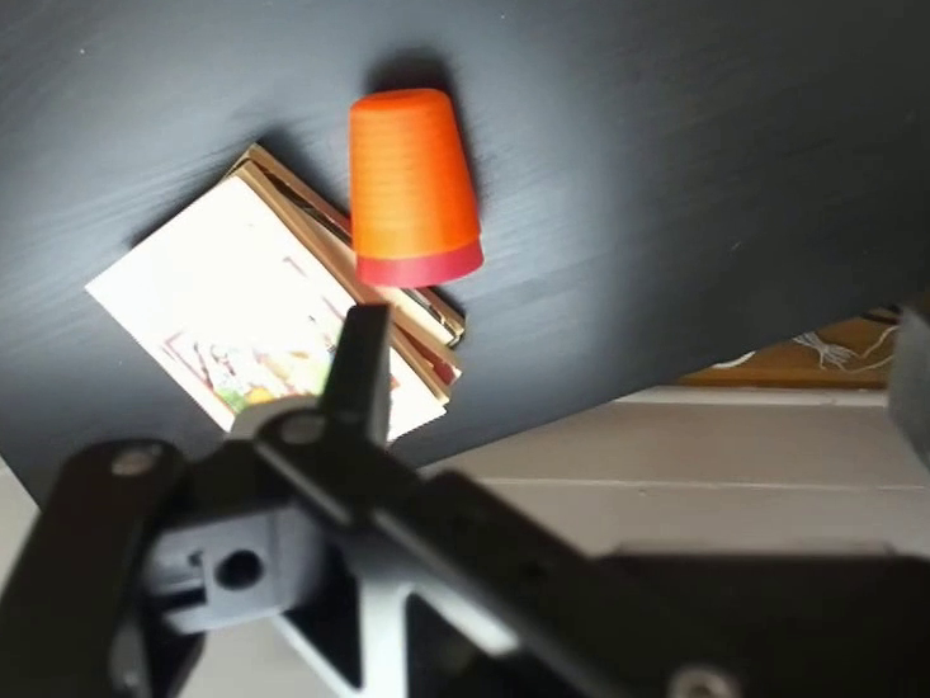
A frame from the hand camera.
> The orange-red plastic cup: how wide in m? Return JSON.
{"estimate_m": 0.067}
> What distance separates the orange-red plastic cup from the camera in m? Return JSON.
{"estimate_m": 0.508}
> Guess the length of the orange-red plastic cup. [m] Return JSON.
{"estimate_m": 0.109}
